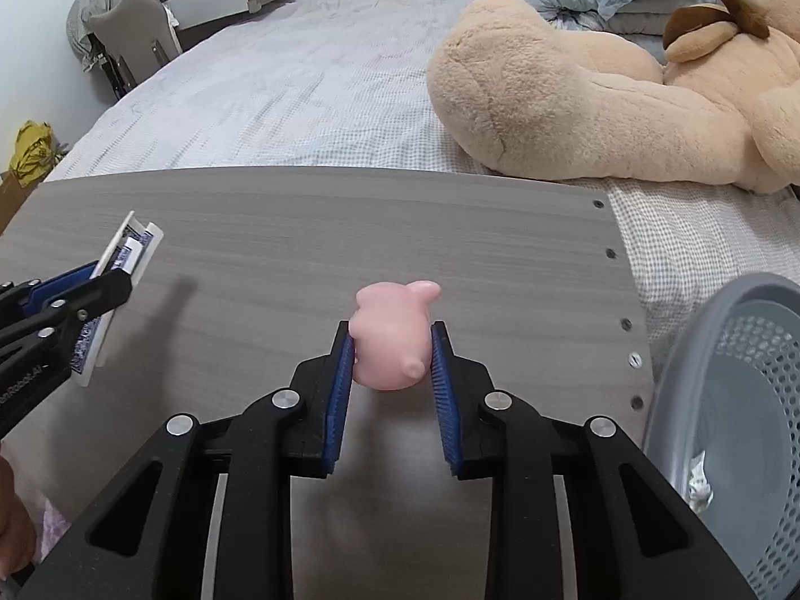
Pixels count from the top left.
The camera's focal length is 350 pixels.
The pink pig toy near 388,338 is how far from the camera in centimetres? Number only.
10.3
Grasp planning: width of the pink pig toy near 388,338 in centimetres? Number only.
2.6
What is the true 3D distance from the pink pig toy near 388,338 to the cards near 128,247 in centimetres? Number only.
14.8
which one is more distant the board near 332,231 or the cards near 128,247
board
